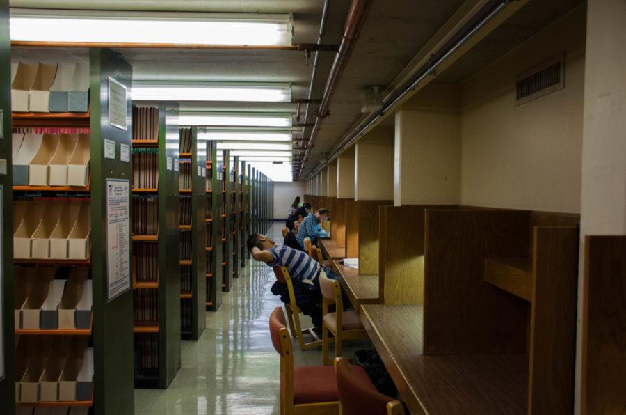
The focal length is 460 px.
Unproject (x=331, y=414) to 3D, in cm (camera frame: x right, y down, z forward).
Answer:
(10, 113, 248)

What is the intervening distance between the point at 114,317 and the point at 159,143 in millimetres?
1518

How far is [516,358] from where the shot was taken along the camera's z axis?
2242 mm

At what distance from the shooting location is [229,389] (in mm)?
3756

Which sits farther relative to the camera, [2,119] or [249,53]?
[249,53]

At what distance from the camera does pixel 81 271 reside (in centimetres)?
284

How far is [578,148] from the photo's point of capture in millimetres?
2188

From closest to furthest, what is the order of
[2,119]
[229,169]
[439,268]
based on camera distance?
[2,119] → [439,268] → [229,169]

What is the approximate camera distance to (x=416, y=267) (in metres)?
3.32

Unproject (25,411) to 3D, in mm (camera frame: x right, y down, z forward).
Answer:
(-1826, 1296, 2893)

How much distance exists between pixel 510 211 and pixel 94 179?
7.55 ft

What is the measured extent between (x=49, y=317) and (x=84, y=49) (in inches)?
85.1

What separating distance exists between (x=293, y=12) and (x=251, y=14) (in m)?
0.26

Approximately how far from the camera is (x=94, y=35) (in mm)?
2695

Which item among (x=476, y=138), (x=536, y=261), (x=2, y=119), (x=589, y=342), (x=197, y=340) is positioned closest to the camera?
(x=589, y=342)

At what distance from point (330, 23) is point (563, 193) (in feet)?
5.55

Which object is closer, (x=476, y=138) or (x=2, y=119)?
(x=2, y=119)

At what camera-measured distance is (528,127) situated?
2.66 meters

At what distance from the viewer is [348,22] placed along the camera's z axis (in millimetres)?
2244

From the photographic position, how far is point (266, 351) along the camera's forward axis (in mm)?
4691

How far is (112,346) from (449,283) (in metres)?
2.07

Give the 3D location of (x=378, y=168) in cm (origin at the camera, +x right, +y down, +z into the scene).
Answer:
(86, -52, 597)

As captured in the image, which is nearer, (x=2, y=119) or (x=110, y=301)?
(x=2, y=119)
